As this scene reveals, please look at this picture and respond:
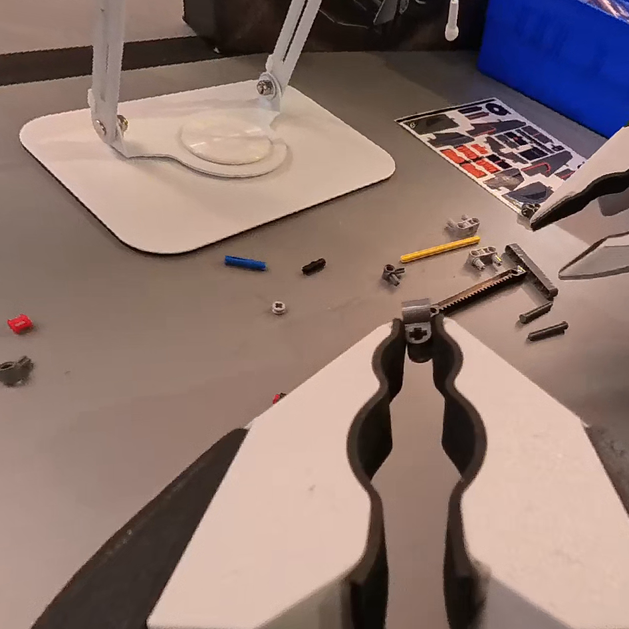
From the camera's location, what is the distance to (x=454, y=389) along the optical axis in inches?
3.95

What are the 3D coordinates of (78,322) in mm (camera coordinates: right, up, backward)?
(-115, -8, -305)

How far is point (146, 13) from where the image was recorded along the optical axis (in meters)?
0.596

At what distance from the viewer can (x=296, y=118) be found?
1.584ft

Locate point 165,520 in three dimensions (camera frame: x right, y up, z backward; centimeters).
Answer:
(-2.0, -3.0, -8.0)

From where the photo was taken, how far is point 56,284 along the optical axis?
32.3 cm

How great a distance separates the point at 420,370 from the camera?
11.80 inches

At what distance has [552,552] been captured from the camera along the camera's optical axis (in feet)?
0.209

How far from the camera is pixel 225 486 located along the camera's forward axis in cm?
8.4

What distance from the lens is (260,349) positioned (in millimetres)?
302

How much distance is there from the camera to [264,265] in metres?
0.346

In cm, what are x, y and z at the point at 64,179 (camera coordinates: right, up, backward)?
(-14.8, 7.9, -38.4)
